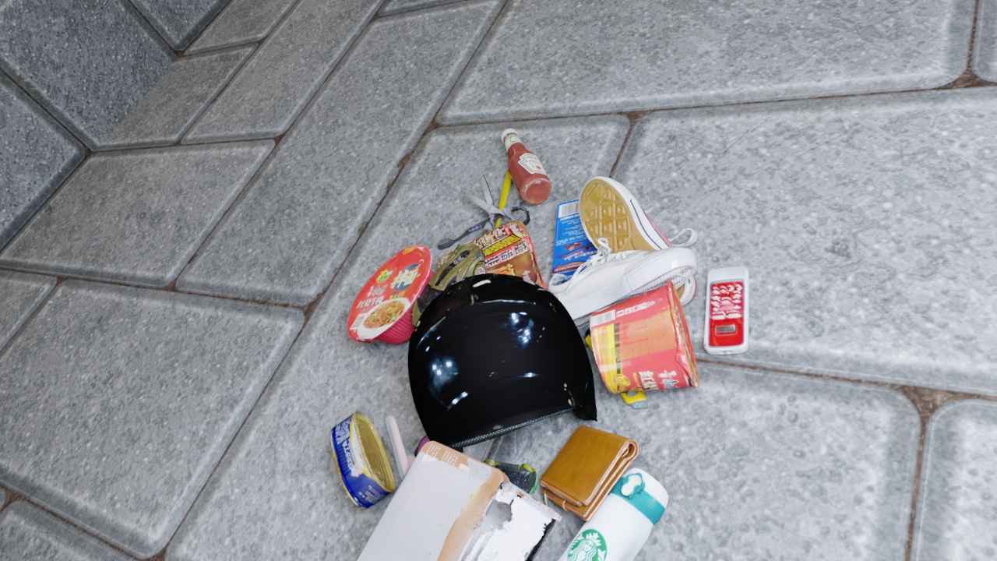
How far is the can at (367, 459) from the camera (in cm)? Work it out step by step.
Edge pixels: (346, 417), (377, 502)
Real size ≈ 13.0 cm
Apparent size = √((377 − 346)² + (502 − 417)²) = 90 px
Focal length ≈ 710 px
Depth = focal length × real size ÷ apparent size = 710 × 13.0 ÷ 90 = 102.6 cm
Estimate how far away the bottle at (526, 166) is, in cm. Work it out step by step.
Edge pixels: (506, 129), (542, 202)
Real size ≈ 15.0 cm
Apparent size = √((542 − 506)² + (202 − 129)²) = 81 px
Depth = focal length × real size ÷ apparent size = 710 × 15.0 ÷ 81 = 131.5 cm
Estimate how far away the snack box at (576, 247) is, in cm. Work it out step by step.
Edge pixels: (573, 199), (566, 280)
Real size ≈ 13.0 cm
Apparent size = √((573 − 566)² + (280 − 199)²) = 81 px
Depth = focal length × real size ÷ apparent size = 710 × 13.0 ÷ 81 = 114.0 cm
